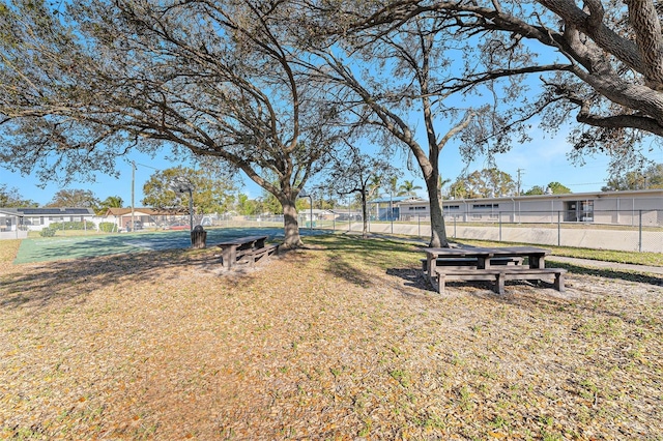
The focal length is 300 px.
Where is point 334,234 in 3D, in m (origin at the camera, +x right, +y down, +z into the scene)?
(0.18, 0.96, 20.47)

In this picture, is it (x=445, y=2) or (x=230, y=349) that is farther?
(x=445, y=2)

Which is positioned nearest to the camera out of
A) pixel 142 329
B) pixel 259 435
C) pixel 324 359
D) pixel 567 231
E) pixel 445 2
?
pixel 259 435

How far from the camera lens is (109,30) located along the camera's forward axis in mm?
6008

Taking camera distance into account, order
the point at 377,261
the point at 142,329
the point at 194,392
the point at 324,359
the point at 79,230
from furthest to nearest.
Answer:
the point at 79,230, the point at 377,261, the point at 142,329, the point at 324,359, the point at 194,392

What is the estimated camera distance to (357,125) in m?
11.1

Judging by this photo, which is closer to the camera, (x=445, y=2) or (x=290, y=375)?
(x=290, y=375)

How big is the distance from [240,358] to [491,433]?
250 cm

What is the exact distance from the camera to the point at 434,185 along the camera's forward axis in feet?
33.7

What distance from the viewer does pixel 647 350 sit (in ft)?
10.7

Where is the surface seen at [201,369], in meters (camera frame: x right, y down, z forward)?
(-1.39, 1.59, 3.18)

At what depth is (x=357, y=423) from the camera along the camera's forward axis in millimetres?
2297

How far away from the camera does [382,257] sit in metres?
9.64

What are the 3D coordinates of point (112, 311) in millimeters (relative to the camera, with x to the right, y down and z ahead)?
(-3730, 1543, 5059)

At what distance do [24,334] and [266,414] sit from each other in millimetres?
4121

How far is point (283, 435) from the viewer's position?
221 centimetres

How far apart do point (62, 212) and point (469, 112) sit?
57279 mm

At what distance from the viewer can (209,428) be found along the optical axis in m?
2.31

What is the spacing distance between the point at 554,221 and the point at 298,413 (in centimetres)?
3114

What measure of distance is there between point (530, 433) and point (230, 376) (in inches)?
103

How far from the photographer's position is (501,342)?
140 inches

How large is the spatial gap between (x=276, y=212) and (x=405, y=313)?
54.3 m

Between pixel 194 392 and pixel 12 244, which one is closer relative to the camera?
pixel 194 392
